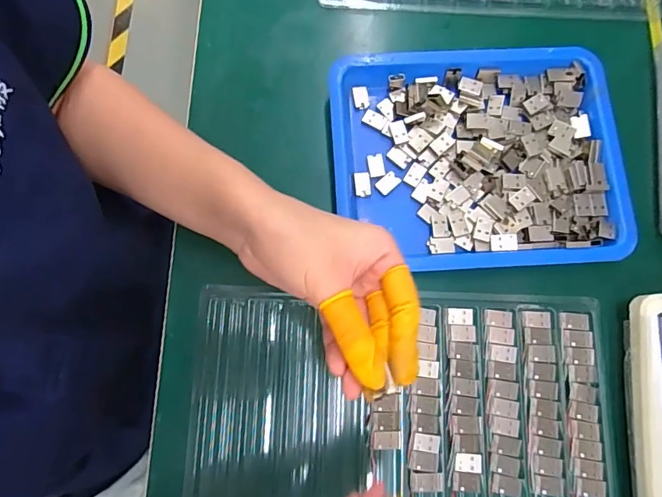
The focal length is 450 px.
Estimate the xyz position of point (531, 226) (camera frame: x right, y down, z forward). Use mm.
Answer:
(150, -16, 338)

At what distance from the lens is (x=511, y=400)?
318mm

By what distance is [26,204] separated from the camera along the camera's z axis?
0.215 metres

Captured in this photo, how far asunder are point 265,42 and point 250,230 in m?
0.206

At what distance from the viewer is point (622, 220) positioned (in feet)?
1.080

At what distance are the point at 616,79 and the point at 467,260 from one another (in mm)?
225

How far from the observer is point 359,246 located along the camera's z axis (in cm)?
25.5

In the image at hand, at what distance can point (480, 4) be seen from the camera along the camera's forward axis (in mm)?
391

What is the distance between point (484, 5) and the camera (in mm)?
391

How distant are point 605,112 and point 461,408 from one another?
0.837 ft

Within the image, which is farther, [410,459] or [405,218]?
[405,218]

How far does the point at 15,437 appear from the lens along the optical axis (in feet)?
0.750

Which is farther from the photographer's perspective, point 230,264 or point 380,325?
point 230,264

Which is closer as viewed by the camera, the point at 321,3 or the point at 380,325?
the point at 380,325

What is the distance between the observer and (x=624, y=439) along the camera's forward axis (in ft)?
1.011

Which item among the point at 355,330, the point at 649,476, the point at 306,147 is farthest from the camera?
the point at 306,147

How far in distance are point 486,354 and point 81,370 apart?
26.3cm

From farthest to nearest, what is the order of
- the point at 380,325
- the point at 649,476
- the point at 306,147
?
1. the point at 306,147
2. the point at 649,476
3. the point at 380,325

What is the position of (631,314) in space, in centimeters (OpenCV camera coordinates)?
(21.0, 4.6, 31.5)

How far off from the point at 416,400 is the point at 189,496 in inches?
6.55

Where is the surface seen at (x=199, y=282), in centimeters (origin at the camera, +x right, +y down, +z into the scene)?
(-9.8, 2.5, 33.6)

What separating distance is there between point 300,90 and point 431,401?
264 mm

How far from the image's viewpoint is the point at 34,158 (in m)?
0.226
